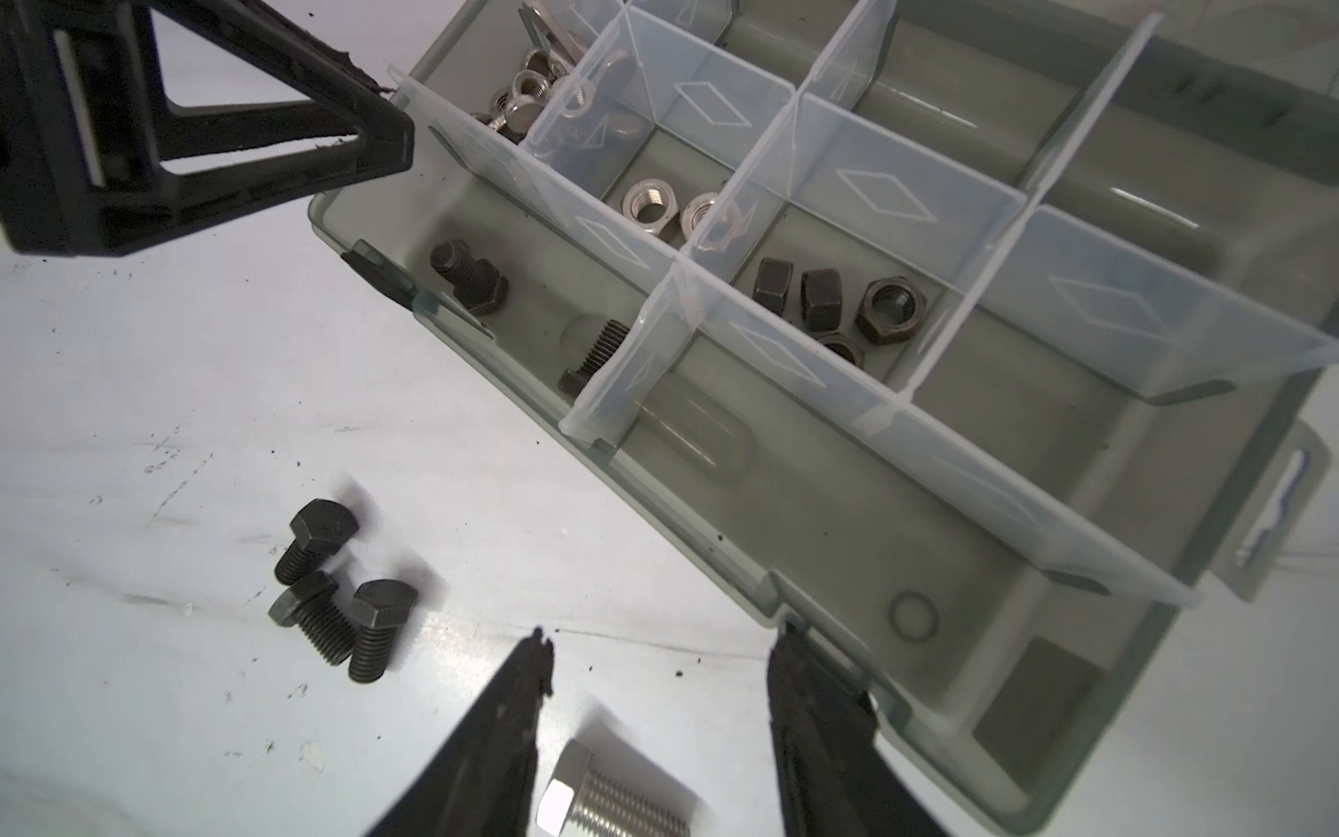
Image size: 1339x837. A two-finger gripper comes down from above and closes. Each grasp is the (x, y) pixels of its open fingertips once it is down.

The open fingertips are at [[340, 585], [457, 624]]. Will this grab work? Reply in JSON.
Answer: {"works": false, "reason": "blocked"}

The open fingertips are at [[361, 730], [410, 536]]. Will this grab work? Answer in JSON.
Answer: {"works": true}

